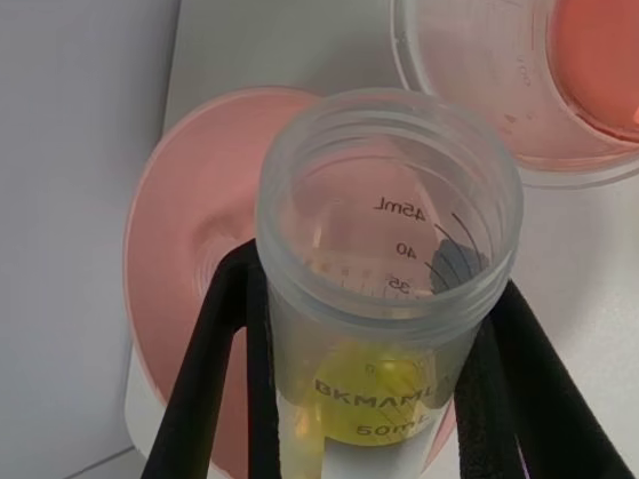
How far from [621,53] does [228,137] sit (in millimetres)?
137

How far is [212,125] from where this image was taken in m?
0.264

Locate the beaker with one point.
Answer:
[599,34]

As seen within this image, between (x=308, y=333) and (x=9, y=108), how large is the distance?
24.6 cm

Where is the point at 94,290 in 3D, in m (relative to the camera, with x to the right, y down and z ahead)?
(-0.117, 0.027, 0.379)

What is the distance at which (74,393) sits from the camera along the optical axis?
39.3 centimetres

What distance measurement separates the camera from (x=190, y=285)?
1.023 feet

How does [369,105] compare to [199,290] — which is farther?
[199,290]

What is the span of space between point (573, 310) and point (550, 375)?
19.3 cm

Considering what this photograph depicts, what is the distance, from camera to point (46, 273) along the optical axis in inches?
13.72

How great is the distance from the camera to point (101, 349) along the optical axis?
1.307 ft

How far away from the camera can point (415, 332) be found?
9.5 centimetres

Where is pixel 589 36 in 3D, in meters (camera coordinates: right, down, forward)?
(0.089, -0.067, 0.252)

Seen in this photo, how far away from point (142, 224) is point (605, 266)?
175mm

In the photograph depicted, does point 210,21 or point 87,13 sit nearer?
point 87,13

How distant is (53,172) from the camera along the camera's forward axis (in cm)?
33.0

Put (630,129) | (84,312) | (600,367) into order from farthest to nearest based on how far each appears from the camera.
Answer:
1. (84,312)
2. (600,367)
3. (630,129)

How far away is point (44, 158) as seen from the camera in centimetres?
32.4
